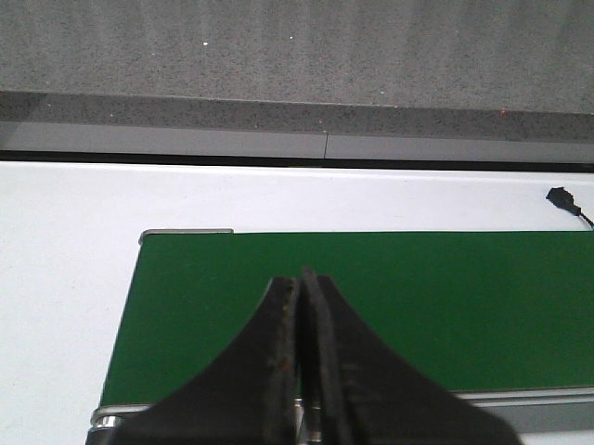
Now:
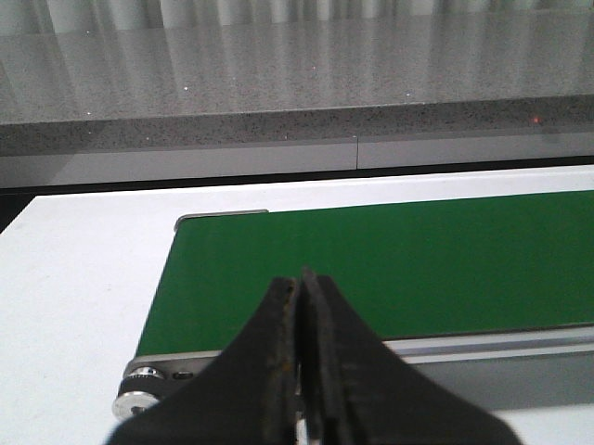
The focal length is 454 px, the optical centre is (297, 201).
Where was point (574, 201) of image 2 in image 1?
[516, 241]
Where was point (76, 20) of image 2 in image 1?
out of view
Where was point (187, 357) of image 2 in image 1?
hidden
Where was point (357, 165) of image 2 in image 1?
[324, 155]
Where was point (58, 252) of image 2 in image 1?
[20, 237]
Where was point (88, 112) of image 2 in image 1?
[47, 81]
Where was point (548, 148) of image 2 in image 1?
[507, 154]
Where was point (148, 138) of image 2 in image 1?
[111, 115]
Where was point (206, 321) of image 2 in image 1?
[169, 362]
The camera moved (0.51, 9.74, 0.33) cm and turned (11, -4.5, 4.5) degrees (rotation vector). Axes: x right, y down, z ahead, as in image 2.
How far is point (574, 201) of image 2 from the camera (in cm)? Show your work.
Match in image 1: (516, 241)
Lens distortion: small
Corrected for the turn = (516, 241) rotated by (-11, 4.5, -4.5) degrees = (576, 315)
Parallax in y = 315 - 201 = 114 px
Pixels from centre = 315 - 201 = 114 px
Depth = (focal length × move down - pixels from centre × move ahead) / parallax = (454 × 9.74 - 114 × 0.33) / 114 = (4421.96 - 37.62) / 114 = 4384.34 / 114 = 38.5 cm
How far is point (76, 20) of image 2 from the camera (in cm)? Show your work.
Match in image 1: out of view, so can't triangulate
Depth by eye ≈ 105.6 cm
